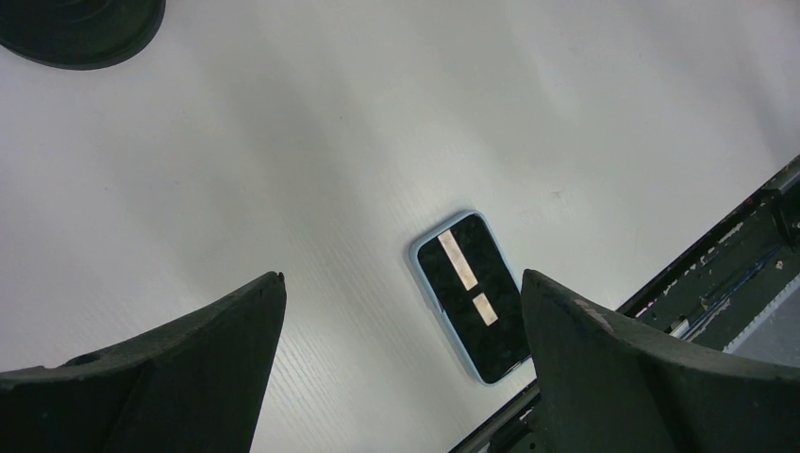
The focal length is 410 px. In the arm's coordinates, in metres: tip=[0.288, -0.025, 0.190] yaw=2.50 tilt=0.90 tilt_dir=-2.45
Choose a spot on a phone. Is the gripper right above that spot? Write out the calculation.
Phone: pixel (471, 288)
Where the gripper would land: (335, 248)
Error right in the image: about 0.115 m
Error up in the image: about -0.037 m
Image right, in the arm's axes = (cos(yaw), sin(yaw)) = (cos(2.50), sin(2.50)) = (-0.801, 0.598)
Image up, in the arm's axes = (-sin(yaw), cos(yaw)) = (-0.598, -0.801)
Move = error right * image right + error up * image up = 0.115 * (-0.801, 0.598) + (-0.037) * (-0.598, -0.801) = (-0.070, 0.098) m
Target = tip + move = (0.288, -0.025) + (-0.070, 0.098) = (0.218, 0.073) m
Distance to move = sqrt((-0.070)^2 + 0.098^2) = 0.120 m
Lined up (within 0.02 m)? 0.120 >= 0.02, so no
